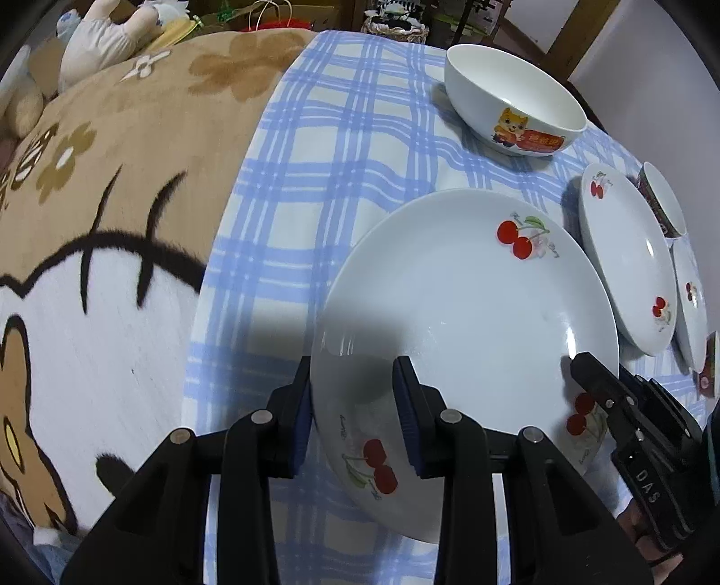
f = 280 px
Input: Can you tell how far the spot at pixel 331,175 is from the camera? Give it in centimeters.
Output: Approx. 15.2 centimeters
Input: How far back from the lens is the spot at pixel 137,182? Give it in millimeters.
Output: Approx. 147 millimeters
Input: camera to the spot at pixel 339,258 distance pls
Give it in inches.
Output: Approx. 5.4 inches
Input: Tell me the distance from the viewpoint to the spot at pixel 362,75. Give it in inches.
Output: Approx. 7.6 inches
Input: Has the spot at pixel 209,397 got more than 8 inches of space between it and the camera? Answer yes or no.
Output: No
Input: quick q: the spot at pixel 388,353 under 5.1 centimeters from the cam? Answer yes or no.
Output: No
